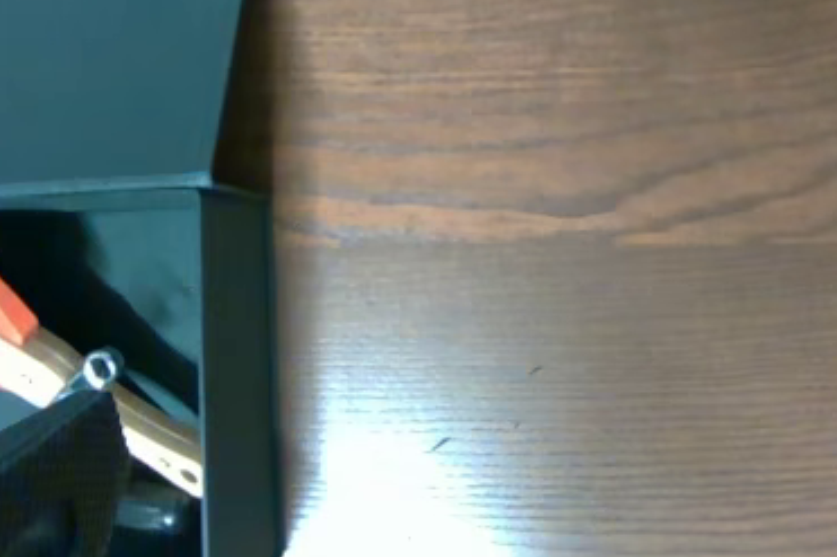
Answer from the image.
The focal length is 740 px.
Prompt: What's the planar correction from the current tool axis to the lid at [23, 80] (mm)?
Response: 202 millimetres to the left, 24 millimetres down

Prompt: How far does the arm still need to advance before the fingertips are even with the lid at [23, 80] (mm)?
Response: 246 millimetres

